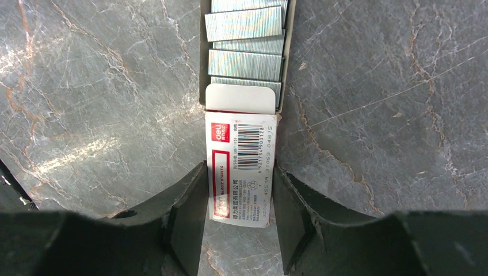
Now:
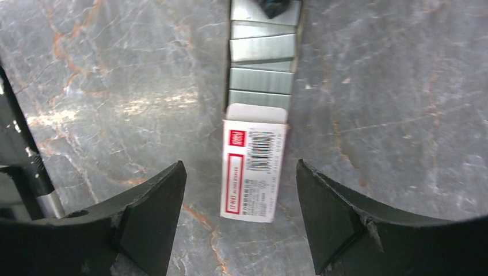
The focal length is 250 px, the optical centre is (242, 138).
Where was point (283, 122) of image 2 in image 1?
moved
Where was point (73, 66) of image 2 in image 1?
[31, 115]
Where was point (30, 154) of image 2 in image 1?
[25, 203]
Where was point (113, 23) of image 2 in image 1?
[50, 66]
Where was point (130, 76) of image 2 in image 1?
[82, 114]
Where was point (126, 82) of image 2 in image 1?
[80, 120]
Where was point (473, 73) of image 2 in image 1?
[469, 17]
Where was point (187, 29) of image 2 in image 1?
[117, 53]
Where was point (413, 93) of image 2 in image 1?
[391, 61]
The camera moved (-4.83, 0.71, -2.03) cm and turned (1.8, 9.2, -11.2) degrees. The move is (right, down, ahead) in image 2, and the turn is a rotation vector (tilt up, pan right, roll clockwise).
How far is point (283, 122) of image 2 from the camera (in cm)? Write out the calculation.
Same point in image 1: it moved, so can't triangulate
Estimated depth ≈ 15.5 cm
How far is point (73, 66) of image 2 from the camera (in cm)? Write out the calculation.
Same point in image 1: (31, 115)
Lens distortion: small
Corrected for the turn = (31, 115) rotated by (-1.8, -9.2, 11.2) degrees = (-38, 68)
Parallax in x = -38 − 73 = -111 px
Pixels from centre = -38 − 242 = -280 px
Depth = (focal length × move right − pixels from centre × move ahead) ÷ parallax = (250 × (-4.83) − (-280) × (-2.03)) ÷ (-111) = (-1207.5 − 568.4) ÷ (-111) = -1775.9 ÷ (-111) = 16.0 cm
